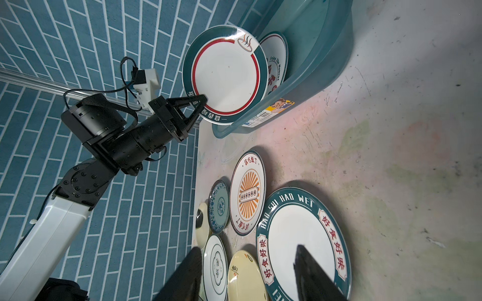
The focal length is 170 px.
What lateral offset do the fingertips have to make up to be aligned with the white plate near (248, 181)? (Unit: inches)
Right: 0.5 inches.

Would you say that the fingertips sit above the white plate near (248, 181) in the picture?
No.

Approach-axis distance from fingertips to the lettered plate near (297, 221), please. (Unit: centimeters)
Roughly 14.9 centimeters.

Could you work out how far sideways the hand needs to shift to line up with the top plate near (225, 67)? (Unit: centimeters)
Left: 3.9 centimeters.

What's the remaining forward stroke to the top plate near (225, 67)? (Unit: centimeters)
Roughly 32.3 centimeters.

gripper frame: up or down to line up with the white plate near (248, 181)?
Down.

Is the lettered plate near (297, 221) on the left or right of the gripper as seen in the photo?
Right.

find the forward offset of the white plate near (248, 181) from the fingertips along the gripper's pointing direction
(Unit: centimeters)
Roughly 28.8 centimeters.

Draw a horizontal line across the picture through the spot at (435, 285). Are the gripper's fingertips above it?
Yes.

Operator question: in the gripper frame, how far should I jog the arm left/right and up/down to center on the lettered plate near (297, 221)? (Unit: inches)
Right: 3.6 inches, then down: 5.2 inches.

